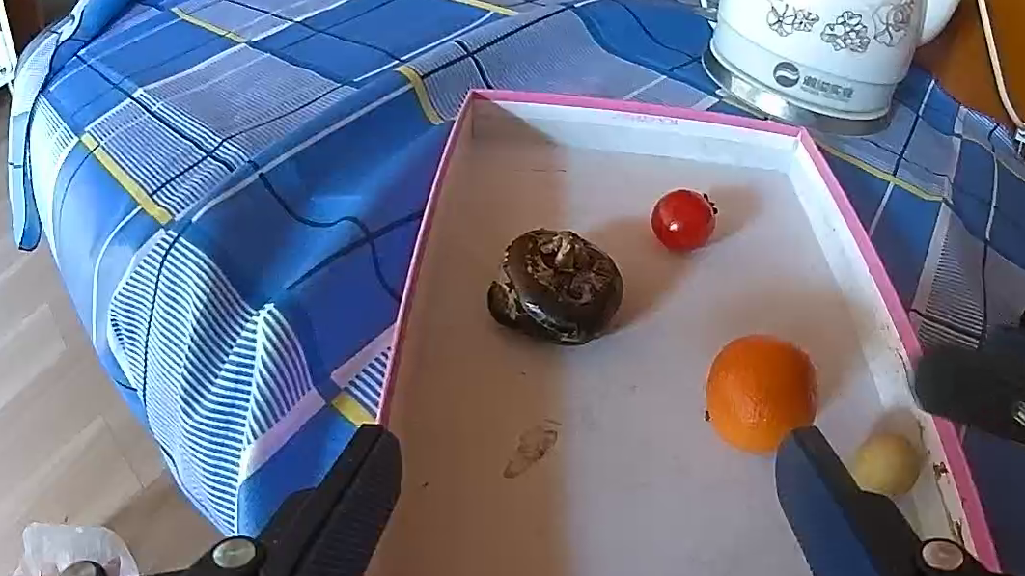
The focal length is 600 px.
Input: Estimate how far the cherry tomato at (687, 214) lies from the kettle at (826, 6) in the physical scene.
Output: ~19.3 cm
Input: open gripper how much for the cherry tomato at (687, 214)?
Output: ~2.8 cm
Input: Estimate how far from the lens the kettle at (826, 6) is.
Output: ~32.7 cm
